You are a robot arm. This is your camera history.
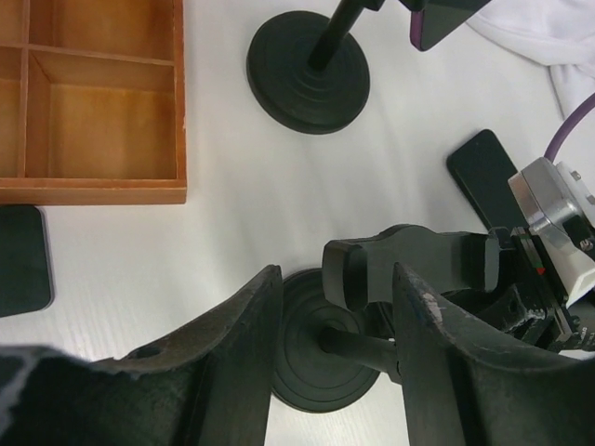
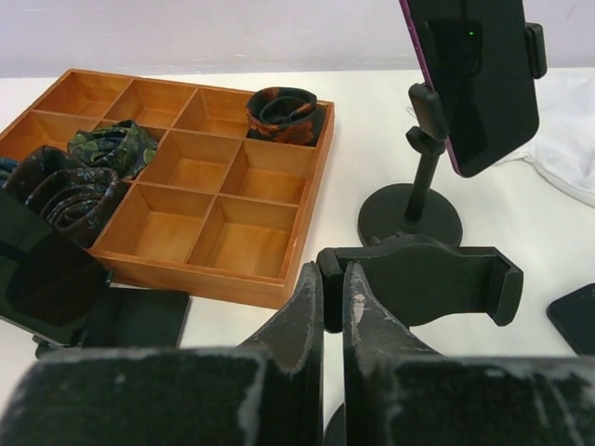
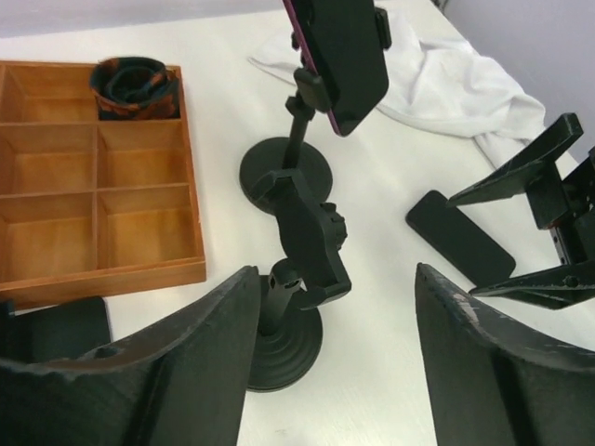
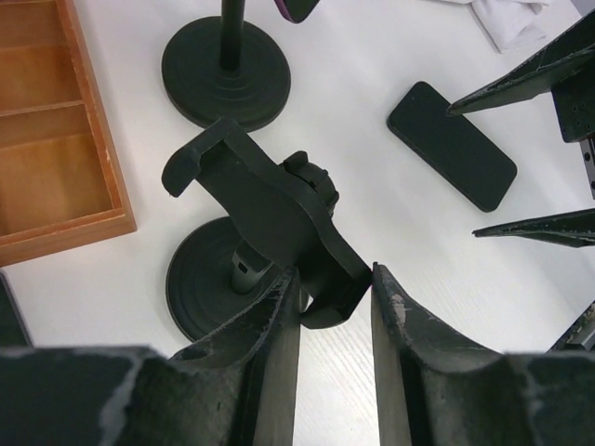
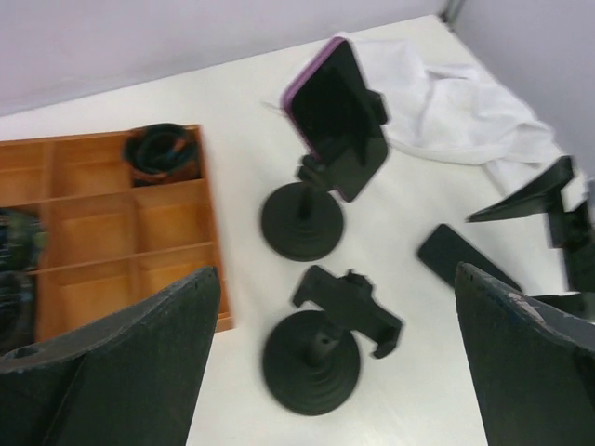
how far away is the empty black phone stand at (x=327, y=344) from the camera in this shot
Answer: around 32.9 centimeters
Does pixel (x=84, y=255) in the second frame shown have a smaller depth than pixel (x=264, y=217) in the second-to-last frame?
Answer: no
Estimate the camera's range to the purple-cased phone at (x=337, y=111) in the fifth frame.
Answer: around 30.7 centimeters
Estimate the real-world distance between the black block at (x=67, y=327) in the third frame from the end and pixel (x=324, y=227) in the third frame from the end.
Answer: around 27.7 centimeters
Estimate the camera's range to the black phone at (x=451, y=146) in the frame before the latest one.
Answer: around 40.0 centimeters
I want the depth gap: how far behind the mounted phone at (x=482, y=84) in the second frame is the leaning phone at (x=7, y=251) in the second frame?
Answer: around 4.2 centimeters
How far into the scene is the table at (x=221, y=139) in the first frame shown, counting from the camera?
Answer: around 33.2 centimeters
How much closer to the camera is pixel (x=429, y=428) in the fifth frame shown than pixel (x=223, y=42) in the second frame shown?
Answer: 16.2 centimeters
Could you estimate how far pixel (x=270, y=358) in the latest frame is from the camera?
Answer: around 43.6 centimeters
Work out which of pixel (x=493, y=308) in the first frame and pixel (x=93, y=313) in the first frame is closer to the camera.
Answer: pixel (x=493, y=308) in the first frame
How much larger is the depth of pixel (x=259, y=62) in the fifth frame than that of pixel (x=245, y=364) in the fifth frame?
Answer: around 22.1 centimeters
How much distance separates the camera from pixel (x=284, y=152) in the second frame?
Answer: around 45.4 centimeters
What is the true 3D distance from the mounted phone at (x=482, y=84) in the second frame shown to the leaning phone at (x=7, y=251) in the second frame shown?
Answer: around 32.4 centimeters
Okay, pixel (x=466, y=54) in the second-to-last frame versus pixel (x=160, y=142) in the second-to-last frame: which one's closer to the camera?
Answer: pixel (x=160, y=142) in the second-to-last frame
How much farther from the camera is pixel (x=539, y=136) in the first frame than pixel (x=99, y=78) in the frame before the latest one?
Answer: 7.8 centimeters
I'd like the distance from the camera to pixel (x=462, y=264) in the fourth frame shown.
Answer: around 37.7 centimeters
